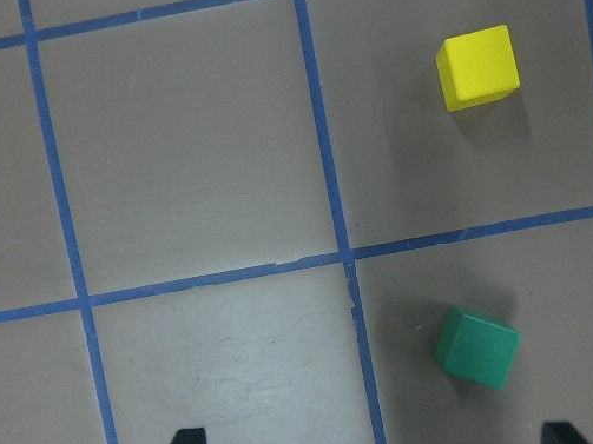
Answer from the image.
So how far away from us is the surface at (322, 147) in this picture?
approx. 47.4 centimetres
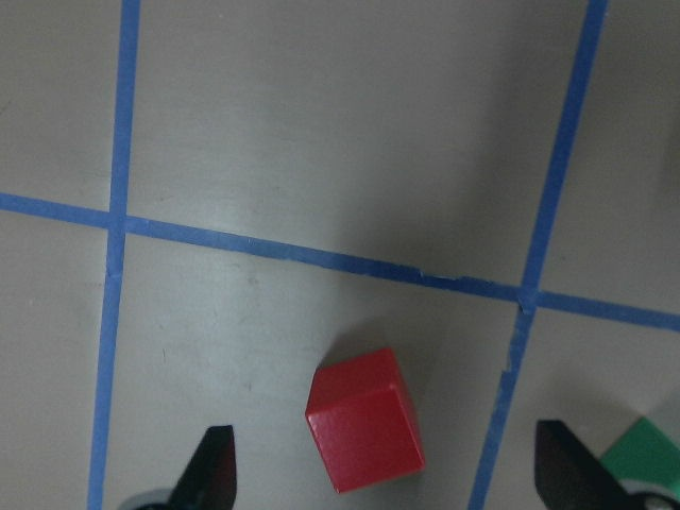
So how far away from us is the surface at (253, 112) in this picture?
approx. 25.9 centimetres
